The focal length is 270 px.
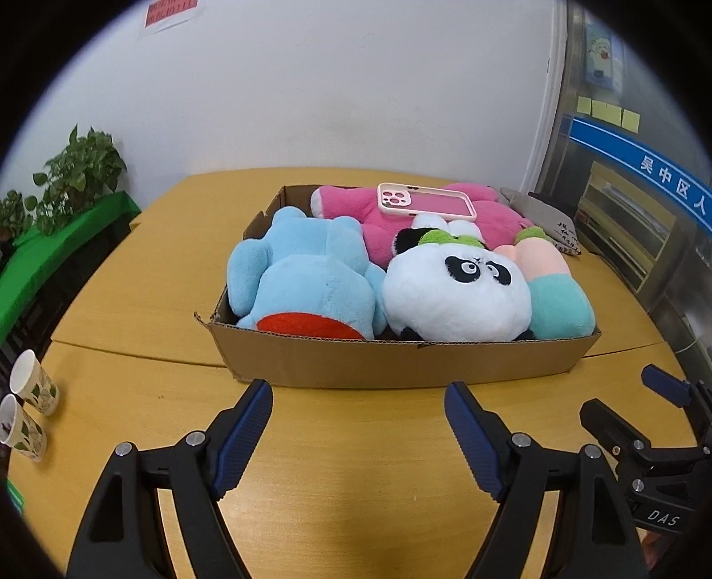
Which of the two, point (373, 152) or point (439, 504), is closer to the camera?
point (439, 504)

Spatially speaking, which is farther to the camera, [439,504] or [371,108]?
[371,108]

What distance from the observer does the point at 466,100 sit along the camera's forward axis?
26.25 inches

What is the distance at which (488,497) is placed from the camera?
0.588 feet

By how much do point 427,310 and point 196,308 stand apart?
0.879 feet

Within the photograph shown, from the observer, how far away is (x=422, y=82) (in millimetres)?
631

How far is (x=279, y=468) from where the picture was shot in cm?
19.3

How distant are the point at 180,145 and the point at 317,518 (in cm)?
107.4

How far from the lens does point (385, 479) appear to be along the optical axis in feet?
0.64

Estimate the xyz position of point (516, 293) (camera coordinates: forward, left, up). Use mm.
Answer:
(239, -159, 14)

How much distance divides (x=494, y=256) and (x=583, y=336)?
0.15 metres

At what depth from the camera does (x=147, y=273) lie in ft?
1.10

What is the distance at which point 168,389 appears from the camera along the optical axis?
21.6 cm

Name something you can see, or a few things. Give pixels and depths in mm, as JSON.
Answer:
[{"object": "wooden table", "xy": [356, 466], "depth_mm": 205}]

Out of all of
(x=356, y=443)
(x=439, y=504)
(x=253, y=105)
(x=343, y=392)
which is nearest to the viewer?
(x=439, y=504)

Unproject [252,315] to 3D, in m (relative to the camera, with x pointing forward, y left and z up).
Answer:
(0.222, 0.089, -0.007)

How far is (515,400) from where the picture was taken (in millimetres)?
266

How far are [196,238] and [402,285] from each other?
384mm
